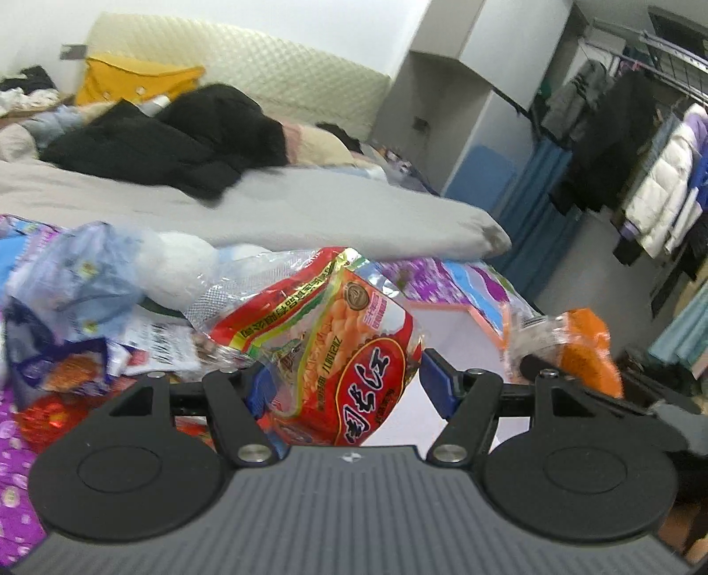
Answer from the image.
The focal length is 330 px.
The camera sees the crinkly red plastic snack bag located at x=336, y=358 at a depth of 126 mm.
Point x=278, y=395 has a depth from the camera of 119 mm.
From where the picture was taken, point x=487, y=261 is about 1196 mm away.
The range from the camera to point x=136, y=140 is 559 mm.
